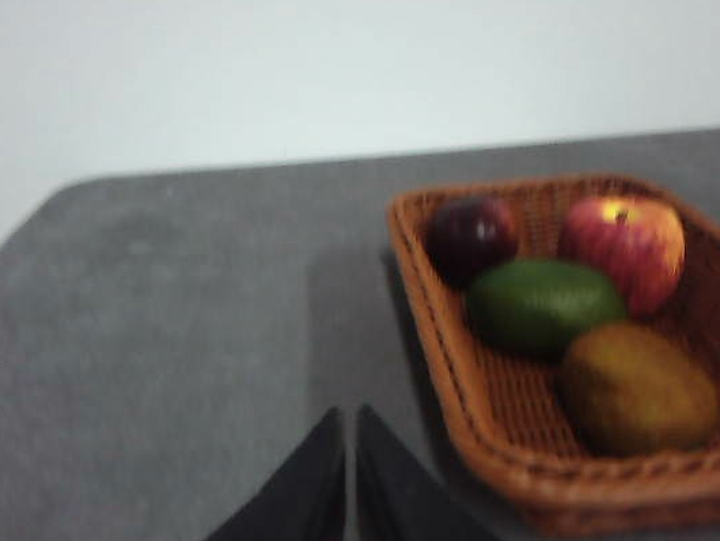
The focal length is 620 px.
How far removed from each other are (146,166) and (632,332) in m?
0.574

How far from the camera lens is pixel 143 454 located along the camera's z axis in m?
0.313

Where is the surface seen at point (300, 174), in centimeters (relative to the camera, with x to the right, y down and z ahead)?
(-6.6, -10.6, 68.4)

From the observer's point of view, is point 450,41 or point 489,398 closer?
point 489,398

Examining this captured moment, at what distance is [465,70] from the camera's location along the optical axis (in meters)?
0.687

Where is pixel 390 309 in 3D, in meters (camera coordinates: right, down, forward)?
(0.021, 0.027, 0.424)

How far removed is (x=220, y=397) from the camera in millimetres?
350

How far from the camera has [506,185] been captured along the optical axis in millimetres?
452

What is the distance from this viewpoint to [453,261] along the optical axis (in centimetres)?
40.3

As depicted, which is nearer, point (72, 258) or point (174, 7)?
point (72, 258)

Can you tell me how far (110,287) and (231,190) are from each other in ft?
0.699

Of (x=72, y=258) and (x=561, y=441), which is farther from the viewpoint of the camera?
(x=72, y=258)

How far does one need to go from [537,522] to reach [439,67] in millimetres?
544

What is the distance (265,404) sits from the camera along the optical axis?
34.3cm

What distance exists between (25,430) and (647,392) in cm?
31.2

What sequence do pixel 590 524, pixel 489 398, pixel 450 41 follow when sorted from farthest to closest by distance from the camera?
pixel 450 41 → pixel 489 398 → pixel 590 524

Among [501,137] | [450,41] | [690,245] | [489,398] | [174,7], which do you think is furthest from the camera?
[501,137]

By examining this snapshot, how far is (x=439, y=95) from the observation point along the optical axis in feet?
2.291

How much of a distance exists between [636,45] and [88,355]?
64.3cm

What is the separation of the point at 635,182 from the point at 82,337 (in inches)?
15.41

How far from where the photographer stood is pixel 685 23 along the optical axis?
68.8 cm

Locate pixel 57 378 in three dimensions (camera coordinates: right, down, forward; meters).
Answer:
(-0.183, 0.065, 0.371)

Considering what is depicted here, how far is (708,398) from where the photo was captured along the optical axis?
25.8 centimetres
